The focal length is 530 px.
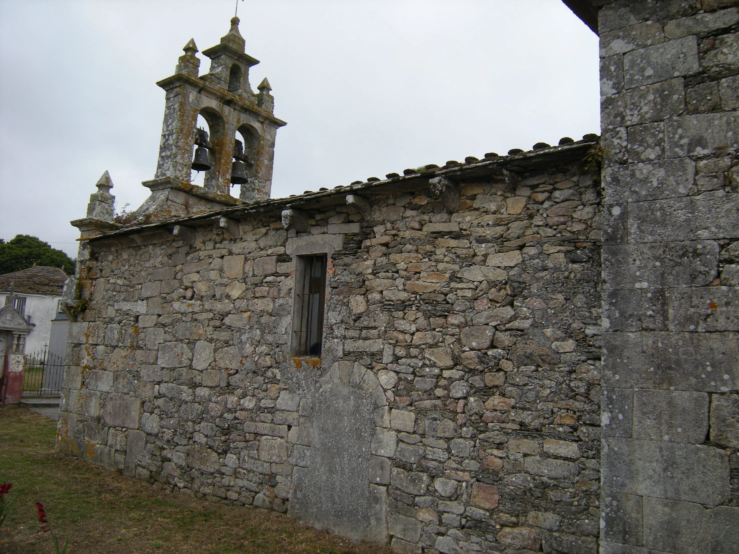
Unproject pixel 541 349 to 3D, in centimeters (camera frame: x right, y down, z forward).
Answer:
(139, 59, 426)

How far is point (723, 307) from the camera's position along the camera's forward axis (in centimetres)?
291

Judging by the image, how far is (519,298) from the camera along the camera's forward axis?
175 inches

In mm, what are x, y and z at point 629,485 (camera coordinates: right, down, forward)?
(1492, 1199, 3020)

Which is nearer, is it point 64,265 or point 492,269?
point 492,269

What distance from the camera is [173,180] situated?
8.42 meters

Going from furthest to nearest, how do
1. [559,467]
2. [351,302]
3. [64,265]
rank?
[64,265] > [351,302] > [559,467]

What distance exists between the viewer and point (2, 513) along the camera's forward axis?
431 cm

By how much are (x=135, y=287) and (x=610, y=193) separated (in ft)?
22.9

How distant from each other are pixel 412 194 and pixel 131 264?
513 cm

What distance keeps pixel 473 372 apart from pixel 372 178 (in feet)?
6.94

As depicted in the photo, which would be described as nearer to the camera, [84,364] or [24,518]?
[24,518]

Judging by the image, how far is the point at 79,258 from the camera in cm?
900

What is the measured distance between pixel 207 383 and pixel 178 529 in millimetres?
1702

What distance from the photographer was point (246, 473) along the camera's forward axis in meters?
6.01

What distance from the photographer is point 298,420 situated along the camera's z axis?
5660mm

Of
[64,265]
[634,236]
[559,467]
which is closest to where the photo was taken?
[634,236]

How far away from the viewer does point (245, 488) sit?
19.7ft

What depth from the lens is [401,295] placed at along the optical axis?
512 centimetres

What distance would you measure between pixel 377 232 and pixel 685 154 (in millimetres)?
2935

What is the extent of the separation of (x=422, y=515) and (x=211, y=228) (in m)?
4.50

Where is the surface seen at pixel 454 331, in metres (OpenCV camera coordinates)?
(0.76, 0.49, 4.71)

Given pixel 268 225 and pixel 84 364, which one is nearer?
pixel 268 225
